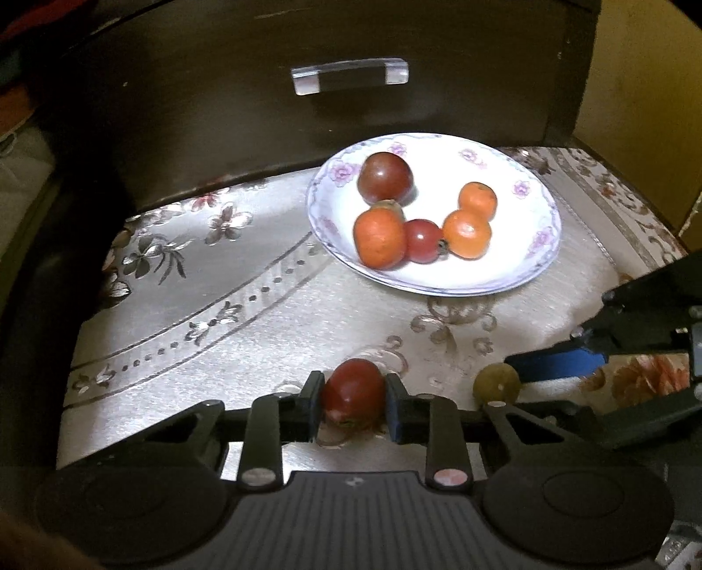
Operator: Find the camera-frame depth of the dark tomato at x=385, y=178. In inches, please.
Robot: ~8.5 in.
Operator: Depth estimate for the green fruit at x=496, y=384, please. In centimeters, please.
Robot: ~14.0 cm.
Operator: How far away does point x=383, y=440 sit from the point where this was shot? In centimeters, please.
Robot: ~15.1 cm.
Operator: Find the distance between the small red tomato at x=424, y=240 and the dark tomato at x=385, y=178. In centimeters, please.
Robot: ~5.9 cm.
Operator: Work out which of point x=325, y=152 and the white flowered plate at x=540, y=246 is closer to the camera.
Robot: The white flowered plate at x=540, y=246.
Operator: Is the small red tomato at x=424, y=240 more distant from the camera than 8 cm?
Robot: Yes.
